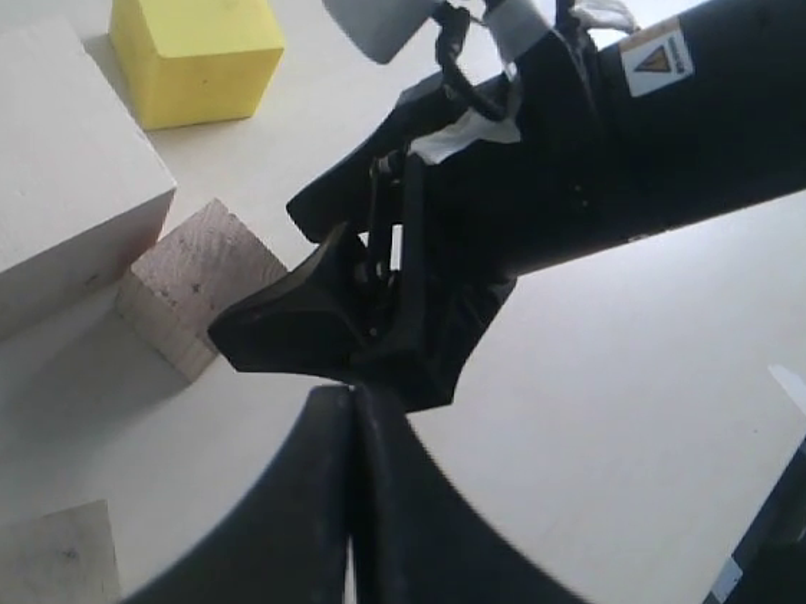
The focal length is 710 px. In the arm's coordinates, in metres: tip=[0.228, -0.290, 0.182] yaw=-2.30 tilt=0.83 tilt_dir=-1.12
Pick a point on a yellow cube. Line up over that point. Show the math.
Yellow cube: pixel (196, 30)
Spot straight below the gripper: (164, 501)
Error right in the picture: about -0.015 m (as if seen from straight overhead; perspective puts the point's pixel right of the landing spot)
Error up in the picture: about 0.193 m
Picture right, in the arm's axes = (cos(yaw), sin(yaw)) = (cos(-2.30), sin(-2.30)) = (-0.666, -0.746)
Picture up, in the arm's axes = (-sin(yaw), cos(yaw)) = (0.746, -0.666)
Move = error right * picture right + error up * picture up = -0.015 * (-0.666, -0.746) + 0.193 * (0.746, -0.666) = (0.154, -0.117) m
New position = tip + move = (0.228, -0.290) + (0.154, -0.117) = (0.382, -0.407) m
Length of the move = sqrt(0.154^2 + (-0.117)^2) = 0.193 m
Lined up before moving (within 0.02 m)? 0.193 >= 0.02, so no
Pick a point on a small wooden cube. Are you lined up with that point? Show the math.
Small wooden cube: pixel (211, 261)
Spot straight below the gripper: (164, 501)
Error right in the picture: about 0.001 m
Error up in the picture: about 0.088 m
Picture right, in the arm's axes = (cos(yaw), sin(yaw)) = (cos(-2.30), sin(-2.30)) = (-0.666, -0.746)
Picture up, in the arm's axes = (-sin(yaw), cos(yaw)) = (0.746, -0.666)
Move = error right * picture right + error up * picture up = 0.001 * (-0.666, -0.746) + 0.088 * (0.746, -0.666) = (0.065, -0.059) m
New position = tip + move = (0.228, -0.290) + (0.065, -0.059) = (0.293, -0.349) m
Length of the move = sqrt(0.065^2 + (-0.059)^2) = 0.088 m
Lined up (within 0.02 m)? 0.088 >= 0.02, so no
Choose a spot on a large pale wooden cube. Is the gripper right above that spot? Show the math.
Large pale wooden cube: pixel (32, 189)
Spot straight below the gripper: (164, 501)
Error right in the picture: about -0.066 m
Error up in the picture: about 0.094 m
Picture right, in the arm's axes = (cos(yaw), sin(yaw)) = (cos(-2.30), sin(-2.30)) = (-0.666, -0.746)
Picture up, in the arm's axes = (-sin(yaw), cos(yaw)) = (0.746, -0.666)
Move = error right * picture right + error up * picture up = -0.066 * (-0.666, -0.746) + 0.094 * (0.746, -0.666) = (0.114, -0.013) m
New position = tip + move = (0.228, -0.290) + (0.114, -0.013) = (0.342, -0.303) m
Length of the move = sqrt(0.114^2 + (-0.013)^2) = 0.115 m
Lined up (within 0.02 m)? 0.115 >= 0.02, so no
